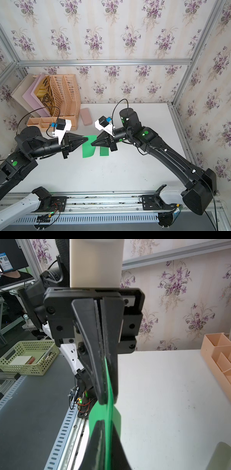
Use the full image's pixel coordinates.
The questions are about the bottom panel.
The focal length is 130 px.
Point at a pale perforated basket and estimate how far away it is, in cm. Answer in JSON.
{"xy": [36, 367], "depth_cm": 66.4}
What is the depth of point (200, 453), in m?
0.342
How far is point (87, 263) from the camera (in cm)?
11.8
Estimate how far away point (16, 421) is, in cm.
51.5
